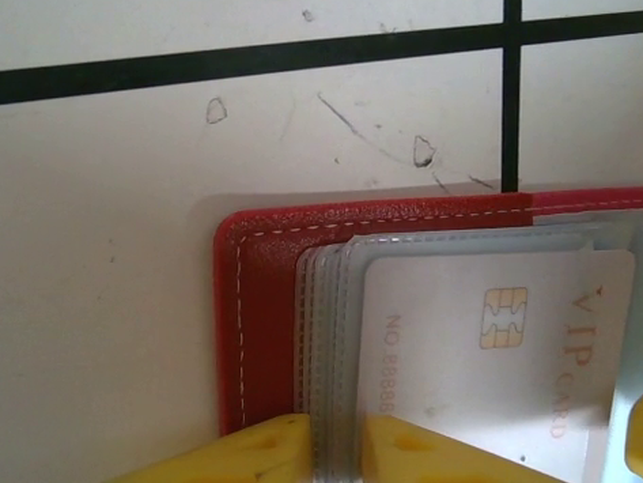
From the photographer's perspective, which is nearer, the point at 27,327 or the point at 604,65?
the point at 27,327

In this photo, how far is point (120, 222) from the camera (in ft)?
0.249

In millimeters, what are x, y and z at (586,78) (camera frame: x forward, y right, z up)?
(99, 49, 30)

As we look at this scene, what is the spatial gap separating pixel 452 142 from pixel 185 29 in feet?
0.153

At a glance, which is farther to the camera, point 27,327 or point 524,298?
point 524,298

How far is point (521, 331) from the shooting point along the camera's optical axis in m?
0.097

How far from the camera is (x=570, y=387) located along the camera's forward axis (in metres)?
0.104

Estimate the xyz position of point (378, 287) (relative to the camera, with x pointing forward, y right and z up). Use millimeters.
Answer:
(88, 9, -8)

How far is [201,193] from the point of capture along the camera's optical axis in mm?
79

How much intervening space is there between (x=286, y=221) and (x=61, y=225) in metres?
0.032

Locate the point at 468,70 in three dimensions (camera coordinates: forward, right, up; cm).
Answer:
(8.9, 2.5, 2.9)

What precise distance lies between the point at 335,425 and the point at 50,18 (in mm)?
74

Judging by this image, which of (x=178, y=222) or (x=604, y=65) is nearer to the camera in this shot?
(x=178, y=222)

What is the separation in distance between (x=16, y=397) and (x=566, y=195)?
0.100 metres

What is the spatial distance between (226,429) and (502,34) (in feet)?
0.265

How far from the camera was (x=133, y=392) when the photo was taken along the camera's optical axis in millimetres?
84

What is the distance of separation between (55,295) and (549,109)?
0.290ft

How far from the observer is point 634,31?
0.100 m

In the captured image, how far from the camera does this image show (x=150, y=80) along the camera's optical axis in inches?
2.85

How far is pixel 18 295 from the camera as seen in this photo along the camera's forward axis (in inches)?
2.90

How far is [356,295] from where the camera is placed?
88 millimetres
